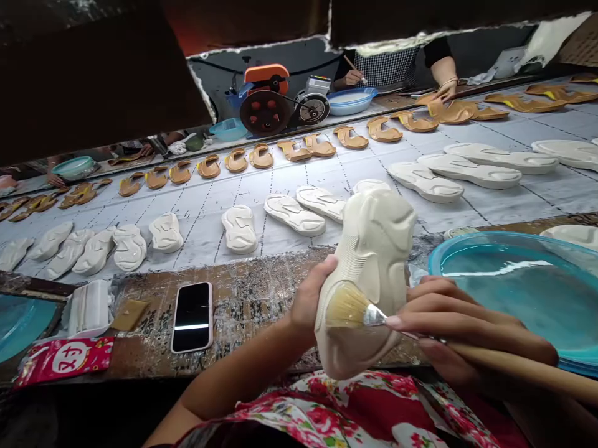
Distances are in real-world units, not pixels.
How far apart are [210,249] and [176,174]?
62.0cm

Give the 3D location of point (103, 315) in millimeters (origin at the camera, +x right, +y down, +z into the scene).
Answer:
(-430, 268, 371)

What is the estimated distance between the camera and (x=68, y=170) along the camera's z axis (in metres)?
0.94

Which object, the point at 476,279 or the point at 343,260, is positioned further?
the point at 476,279

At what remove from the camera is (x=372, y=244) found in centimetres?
20.9

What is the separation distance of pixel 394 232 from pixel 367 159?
642 mm

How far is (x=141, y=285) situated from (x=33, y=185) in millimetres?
1598

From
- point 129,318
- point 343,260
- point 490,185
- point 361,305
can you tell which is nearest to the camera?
point 361,305

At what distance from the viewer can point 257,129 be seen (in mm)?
915

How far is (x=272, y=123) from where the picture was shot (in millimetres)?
896

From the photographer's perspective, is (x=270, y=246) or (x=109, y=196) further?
(x=109, y=196)

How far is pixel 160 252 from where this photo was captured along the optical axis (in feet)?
1.76

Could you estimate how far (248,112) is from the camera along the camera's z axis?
81.8cm

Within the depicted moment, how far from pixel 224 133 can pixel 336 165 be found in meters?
0.71

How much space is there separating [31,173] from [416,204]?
7.780 ft

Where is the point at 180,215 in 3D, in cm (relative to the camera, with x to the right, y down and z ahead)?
(-43.0, -4.2, 65.9)

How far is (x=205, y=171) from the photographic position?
2.760ft

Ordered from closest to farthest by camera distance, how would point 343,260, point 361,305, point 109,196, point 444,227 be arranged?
point 361,305
point 343,260
point 444,227
point 109,196

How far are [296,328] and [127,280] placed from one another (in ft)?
1.63

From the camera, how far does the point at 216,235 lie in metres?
0.56

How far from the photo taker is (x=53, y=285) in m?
0.37

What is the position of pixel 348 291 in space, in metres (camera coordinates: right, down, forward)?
(0.040, 0.077, 0.178)

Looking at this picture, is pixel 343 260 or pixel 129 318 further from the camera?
pixel 129 318
